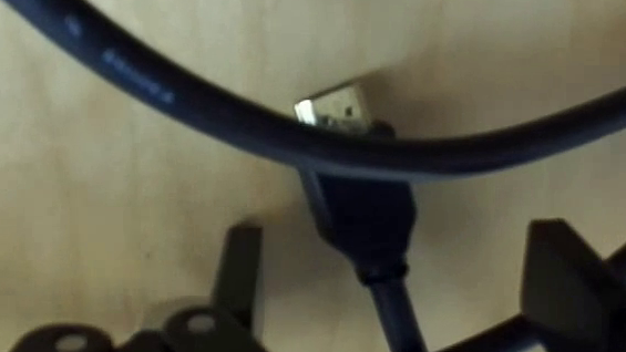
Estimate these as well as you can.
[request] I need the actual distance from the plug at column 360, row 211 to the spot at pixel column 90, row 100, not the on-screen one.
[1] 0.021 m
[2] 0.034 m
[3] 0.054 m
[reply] 3
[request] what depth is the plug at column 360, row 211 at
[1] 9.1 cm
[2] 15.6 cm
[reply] 2
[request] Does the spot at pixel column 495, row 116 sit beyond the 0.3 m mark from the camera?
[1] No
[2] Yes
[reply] 1
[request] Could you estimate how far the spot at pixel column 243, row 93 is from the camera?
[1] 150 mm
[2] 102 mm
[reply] 1
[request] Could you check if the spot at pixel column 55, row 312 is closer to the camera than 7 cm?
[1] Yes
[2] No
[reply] 2
